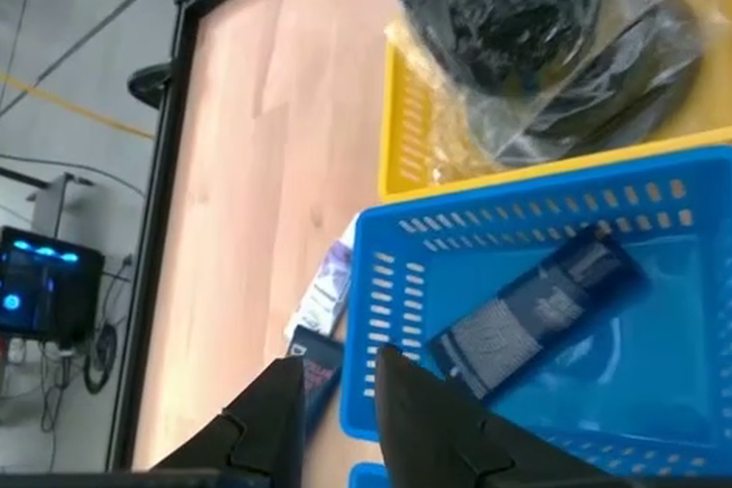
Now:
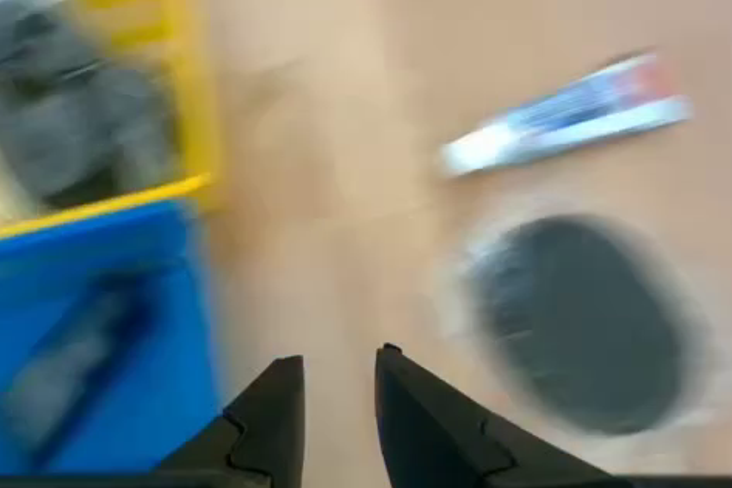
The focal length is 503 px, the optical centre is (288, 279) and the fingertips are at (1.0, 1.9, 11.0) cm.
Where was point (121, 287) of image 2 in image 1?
[611, 245]
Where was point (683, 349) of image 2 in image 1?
out of view
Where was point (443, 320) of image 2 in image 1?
out of view
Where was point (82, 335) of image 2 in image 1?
[547, 291]
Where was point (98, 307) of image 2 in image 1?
[577, 262]
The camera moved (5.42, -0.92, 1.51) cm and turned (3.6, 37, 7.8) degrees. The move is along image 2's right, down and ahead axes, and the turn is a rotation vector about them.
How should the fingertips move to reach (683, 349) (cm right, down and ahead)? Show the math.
In image 1: out of view, so can't triangulate
Estimated depth ≈ 20.5 cm
Right of the camera ≈ 16.3 cm
Down from the camera ≈ 2.9 cm
Offset = (right, down, depth) − fingertips = (16.3, 2.9, 20.5) − (1.0, 1.9, 11.0) = (15.3, 1.0, 9.5) cm
Between the fingers? no
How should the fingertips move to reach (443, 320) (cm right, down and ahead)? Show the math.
In image 1: out of view, so can't triangulate
Estimated depth ≈ 22.5 cm
Right of the camera = (x − centre x) × depth / focal length = (443 − 288) × 22.5 / 503 = 6.9 cm
Down from the camera = (y − centre y) × depth / focal length = (320 − 279) × 22.5 / 503 = 1.8 cm
Offset = (right, down, depth) − fingertips = (6.9, 1.8, 22.5) − (1.0, 1.9, 11.0) = (5.9, -0.1, 11.5) cm
Between the fingers? no
